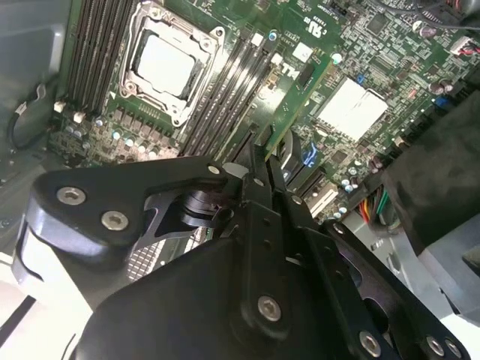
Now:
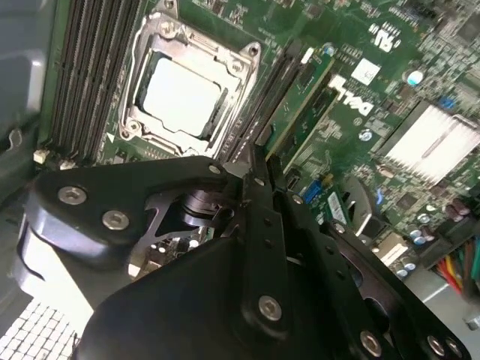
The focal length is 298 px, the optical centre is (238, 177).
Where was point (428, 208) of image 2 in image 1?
[356, 163]
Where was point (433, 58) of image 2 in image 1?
[351, 44]
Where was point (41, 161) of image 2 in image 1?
[60, 110]
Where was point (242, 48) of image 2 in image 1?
[211, 30]
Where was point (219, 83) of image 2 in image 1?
[194, 56]
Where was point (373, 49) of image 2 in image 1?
[308, 35]
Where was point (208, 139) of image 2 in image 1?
[186, 99]
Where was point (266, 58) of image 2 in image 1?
[229, 38]
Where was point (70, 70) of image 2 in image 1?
[83, 41]
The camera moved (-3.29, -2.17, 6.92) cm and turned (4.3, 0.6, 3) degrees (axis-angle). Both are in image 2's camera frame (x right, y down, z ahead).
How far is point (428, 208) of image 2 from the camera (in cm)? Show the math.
Same point in image 1: (356, 163)
Lens distortion: small
Without the rotation = (356, 163) rotated by (-4.3, -0.6, -3) degrees = (352, 179)
Disparity in x = 352 - 428 = -76 px
Pixels from centre = 352 - 238 = 114 px
Depth = (focal length · move right - pixels from centre · move ahead) / disparity = (298 · (-3.29) - 114 · 6.92) / (-76) = (-980.42 - 788.88) / (-76) = -1769.3 / (-76) = 23.3 cm
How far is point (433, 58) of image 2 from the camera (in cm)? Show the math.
Same point in image 1: (351, 44)
Lens distortion: small
Without the rotation = (351, 44) rotated by (-4.3, -0.6, -3) degrees = (338, 65)
Disparity in x = 338 - 433 = -95 px
Pixels from centre = 338 - 238 = 100 px
Depth = (focal length · move right - pixels from centre · move ahead) / disparity = (298 · (-3.29) - 100 · 6.92) / (-95) = (-980.42 - 692) / (-95) = -1672.42 / (-95) = 17.6 cm
